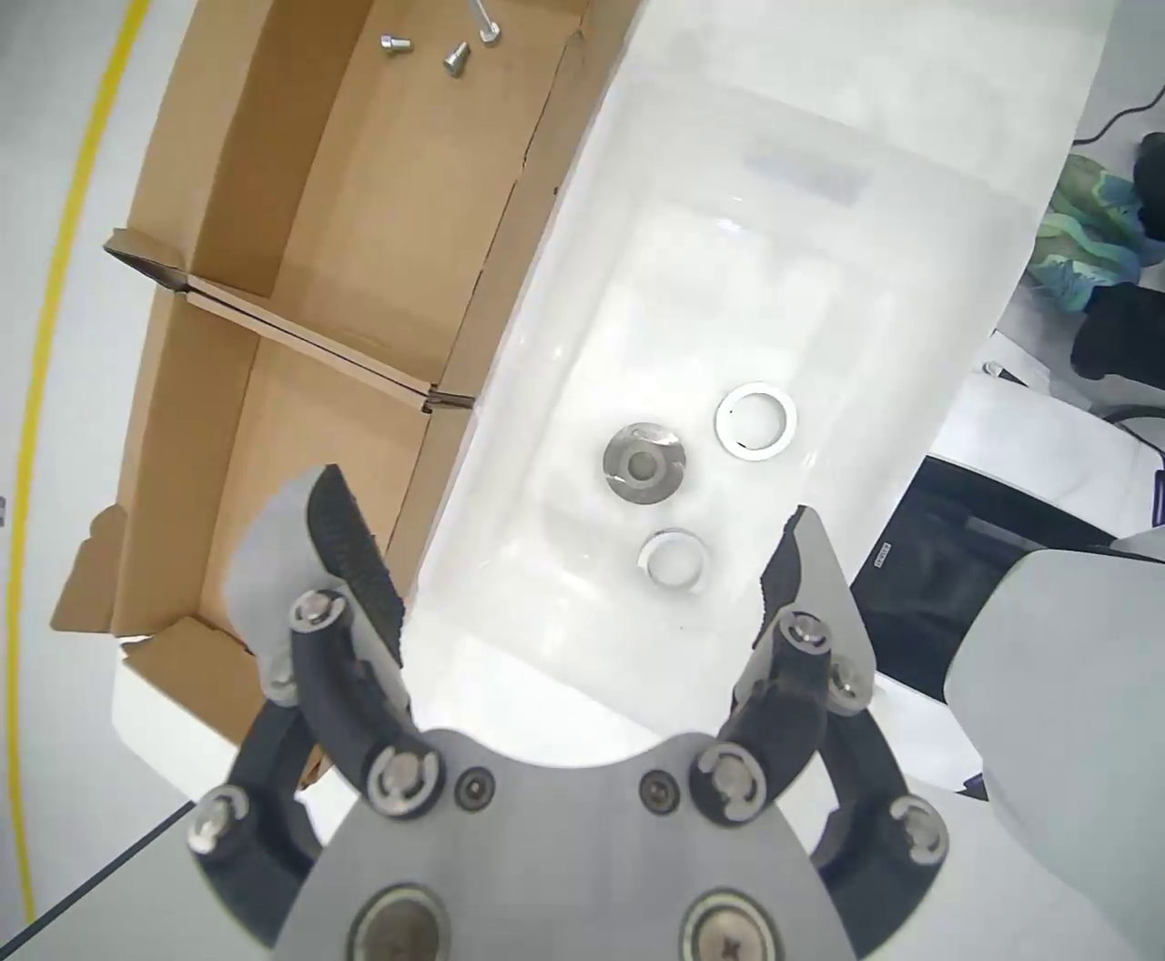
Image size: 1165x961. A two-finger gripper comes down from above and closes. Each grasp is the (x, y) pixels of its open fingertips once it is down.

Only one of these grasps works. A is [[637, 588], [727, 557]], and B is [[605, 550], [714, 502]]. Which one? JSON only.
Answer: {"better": "A", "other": "slips"}

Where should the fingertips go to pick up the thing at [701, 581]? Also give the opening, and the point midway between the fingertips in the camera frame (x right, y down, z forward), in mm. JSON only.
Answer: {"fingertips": [[624, 565], [724, 556]], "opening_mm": 69, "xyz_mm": [75, 53, 306]}

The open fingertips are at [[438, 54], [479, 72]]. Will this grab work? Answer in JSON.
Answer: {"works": true}

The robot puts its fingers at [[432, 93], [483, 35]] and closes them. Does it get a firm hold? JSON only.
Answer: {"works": false, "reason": "slips"}

